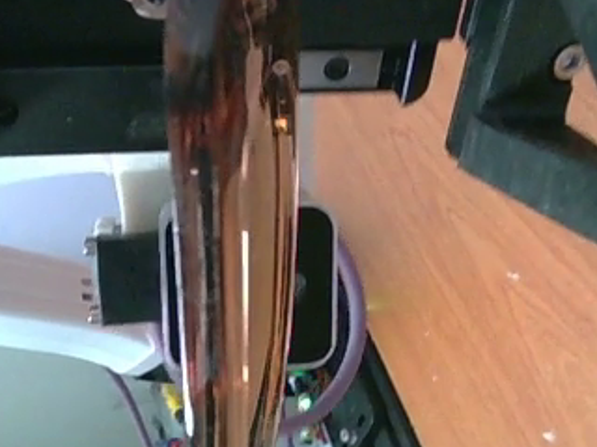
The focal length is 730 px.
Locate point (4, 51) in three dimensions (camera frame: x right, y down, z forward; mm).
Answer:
(-57, -34, 137)

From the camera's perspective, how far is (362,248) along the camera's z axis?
1.749 ft

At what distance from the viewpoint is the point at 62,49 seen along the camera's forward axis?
0.458 feet

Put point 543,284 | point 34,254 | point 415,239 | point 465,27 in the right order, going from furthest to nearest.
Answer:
point 415,239 → point 34,254 → point 543,284 → point 465,27

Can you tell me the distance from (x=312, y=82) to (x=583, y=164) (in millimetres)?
71

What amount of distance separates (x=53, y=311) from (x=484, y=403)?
0.249m

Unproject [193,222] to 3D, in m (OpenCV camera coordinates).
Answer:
(-0.010, 0.000, 0.071)

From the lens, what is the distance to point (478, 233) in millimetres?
416

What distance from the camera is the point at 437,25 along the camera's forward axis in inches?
6.19

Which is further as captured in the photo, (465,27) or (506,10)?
(465,27)

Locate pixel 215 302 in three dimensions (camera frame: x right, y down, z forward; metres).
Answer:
(-0.009, 0.008, 0.074)

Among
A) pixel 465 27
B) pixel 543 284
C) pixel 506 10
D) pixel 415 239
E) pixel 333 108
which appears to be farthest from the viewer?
pixel 333 108

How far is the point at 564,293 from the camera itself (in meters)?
0.357

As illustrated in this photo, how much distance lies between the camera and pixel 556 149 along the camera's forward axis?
11.8 centimetres

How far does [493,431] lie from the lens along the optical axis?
1.309 feet

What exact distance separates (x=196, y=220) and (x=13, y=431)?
122.0cm

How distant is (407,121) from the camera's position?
1.589 feet

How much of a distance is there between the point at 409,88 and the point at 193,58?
4.47 inches

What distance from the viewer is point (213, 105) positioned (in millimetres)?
67

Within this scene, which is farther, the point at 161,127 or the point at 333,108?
the point at 333,108

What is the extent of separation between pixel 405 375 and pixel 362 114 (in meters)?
0.188

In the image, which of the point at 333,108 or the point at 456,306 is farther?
the point at 333,108

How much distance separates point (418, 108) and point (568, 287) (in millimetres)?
164
